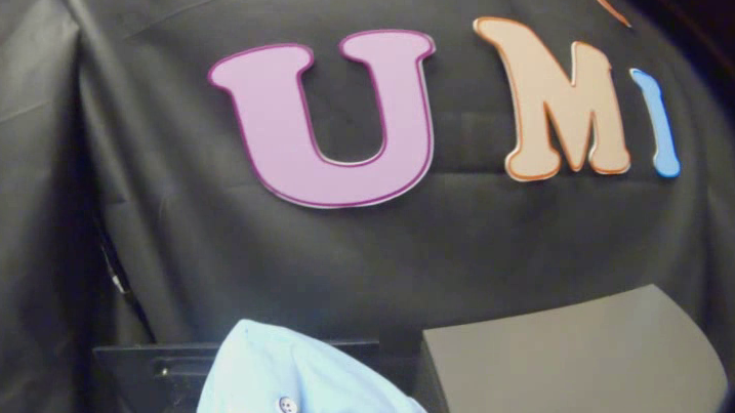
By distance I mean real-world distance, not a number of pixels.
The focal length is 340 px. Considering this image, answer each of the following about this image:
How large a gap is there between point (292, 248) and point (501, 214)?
313 millimetres

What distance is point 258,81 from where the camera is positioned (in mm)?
394

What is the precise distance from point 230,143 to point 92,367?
0.431 metres

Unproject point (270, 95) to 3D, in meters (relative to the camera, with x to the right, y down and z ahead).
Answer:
(-0.112, -0.168, 0.402)

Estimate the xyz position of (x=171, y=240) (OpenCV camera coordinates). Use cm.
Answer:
(-28.9, 4.9, 43.9)

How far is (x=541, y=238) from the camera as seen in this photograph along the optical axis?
49.5 cm

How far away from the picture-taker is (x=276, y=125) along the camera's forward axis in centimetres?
41.3

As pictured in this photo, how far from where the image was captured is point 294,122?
1.362 feet

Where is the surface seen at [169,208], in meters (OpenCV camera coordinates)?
(-0.281, -0.008, 0.427)

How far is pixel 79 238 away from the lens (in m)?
0.359

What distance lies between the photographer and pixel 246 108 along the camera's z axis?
1.318 ft

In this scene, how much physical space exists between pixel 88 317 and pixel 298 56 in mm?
522

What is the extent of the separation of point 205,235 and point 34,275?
0.264 meters

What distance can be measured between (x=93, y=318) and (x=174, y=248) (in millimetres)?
185

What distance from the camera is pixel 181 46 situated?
0.365 meters

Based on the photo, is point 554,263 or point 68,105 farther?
point 554,263

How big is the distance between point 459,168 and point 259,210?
0.925ft

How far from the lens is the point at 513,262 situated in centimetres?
50.1

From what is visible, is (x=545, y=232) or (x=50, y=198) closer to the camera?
(x=50, y=198)

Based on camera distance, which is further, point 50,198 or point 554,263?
point 554,263

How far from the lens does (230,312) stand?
47.4 centimetres
